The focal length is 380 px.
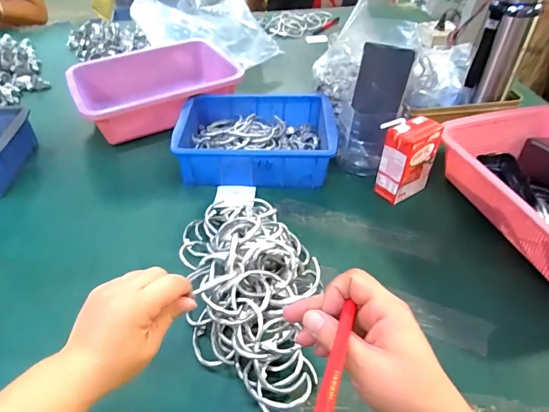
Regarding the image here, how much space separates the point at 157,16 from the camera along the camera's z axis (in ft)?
3.217

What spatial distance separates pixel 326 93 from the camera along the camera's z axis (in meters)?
0.663

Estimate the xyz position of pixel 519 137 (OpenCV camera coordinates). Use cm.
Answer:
(37.0, -10.4, 61.7)

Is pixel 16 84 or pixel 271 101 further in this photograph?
pixel 16 84

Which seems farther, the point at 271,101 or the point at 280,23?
the point at 280,23

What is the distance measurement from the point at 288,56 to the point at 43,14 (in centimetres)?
82.9

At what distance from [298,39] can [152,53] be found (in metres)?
0.415

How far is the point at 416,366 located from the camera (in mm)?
254

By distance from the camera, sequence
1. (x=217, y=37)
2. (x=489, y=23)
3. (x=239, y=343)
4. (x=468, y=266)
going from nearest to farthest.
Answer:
(x=239, y=343) → (x=468, y=266) → (x=489, y=23) → (x=217, y=37)

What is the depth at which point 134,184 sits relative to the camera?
617 mm

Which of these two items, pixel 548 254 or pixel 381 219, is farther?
pixel 381 219

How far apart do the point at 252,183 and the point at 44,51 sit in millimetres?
763

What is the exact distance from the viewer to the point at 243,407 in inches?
14.11

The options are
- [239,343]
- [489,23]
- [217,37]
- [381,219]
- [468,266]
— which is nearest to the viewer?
[239,343]

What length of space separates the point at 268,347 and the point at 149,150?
442mm

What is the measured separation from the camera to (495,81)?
665 millimetres

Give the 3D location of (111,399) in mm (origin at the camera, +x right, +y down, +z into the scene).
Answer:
(-156, 185, 354)

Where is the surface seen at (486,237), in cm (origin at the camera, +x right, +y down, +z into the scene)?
(27.0, 4.0, 51.8)

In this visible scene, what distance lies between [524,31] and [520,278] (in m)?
0.384

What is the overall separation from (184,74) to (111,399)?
2.223ft

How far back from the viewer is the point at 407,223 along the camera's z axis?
0.553 meters

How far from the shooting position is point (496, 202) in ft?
1.657

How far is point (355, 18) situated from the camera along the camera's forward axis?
0.656m
